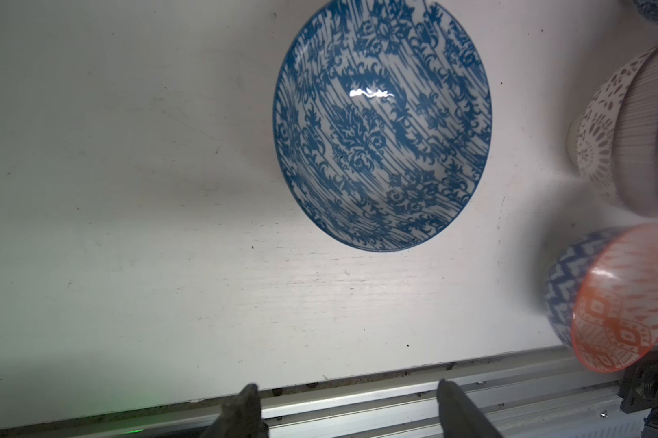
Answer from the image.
Tell me how much farther the gripper must advance to line up with the blue-patterned bowl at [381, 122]. In cm, please. Tell me briefly.
Roughly 13.5 centimetres ahead of the tips.
If the end effector should aim straight at the blue-patterned bowl, what in-plane move is needed (cm)? Answer in a sentence.
Translate 1.9 centimetres to the right and 7.2 centimetres up.
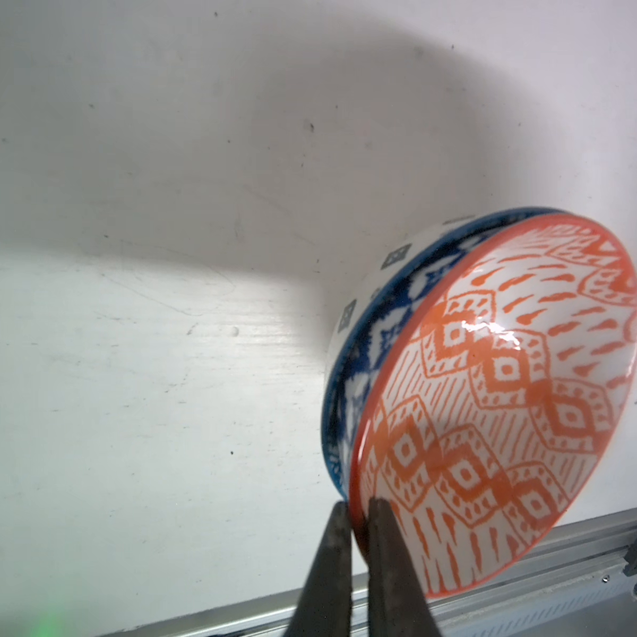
Tell me how much farther the gripper must advance to line up with the orange bowl at [495, 398]. In cm, please. Tell me briefly.
Roughly 5.8 centimetres ahead of the tips.
If the end effector should aim straight at the blue-patterned bowl at [374, 330], what in-plane move is needed (cm)? Answer in a sentence.
Translate 0.2 centimetres to the right and 4.7 centimetres up.
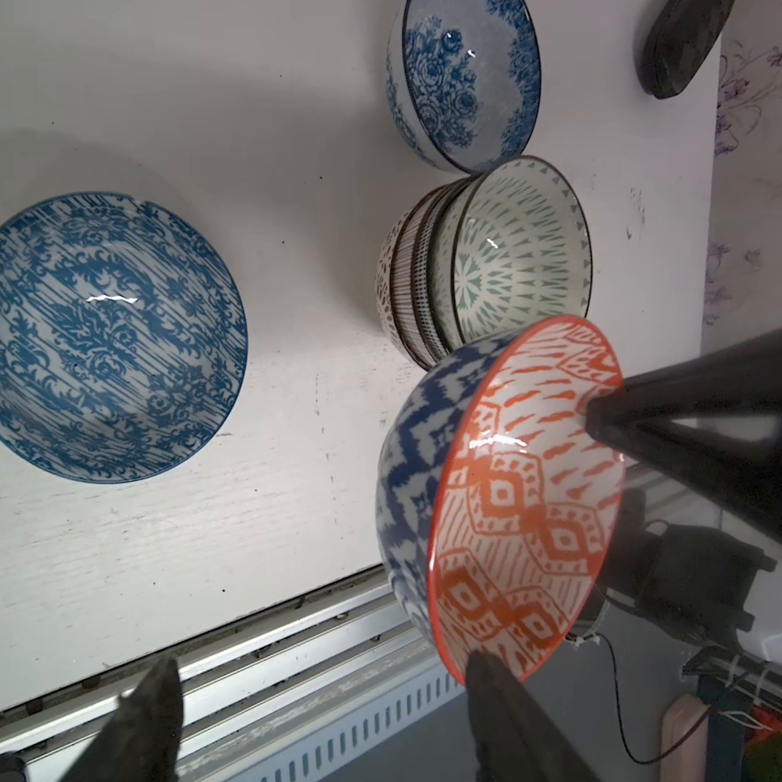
Tell me how much farther the gripper must advance to line up with the rose-patterned bowl at [470, 68]. In cm, please. Tell me briefly.
Roughly 34.3 centimetres ahead of the tips.
If the end effector should aim straight at the rose-patterned bowl at [470, 68], what in-plane move is needed (cm)? Answer in a sentence.
Translate 9.8 centimetres to the right and 12.7 centimetres up.
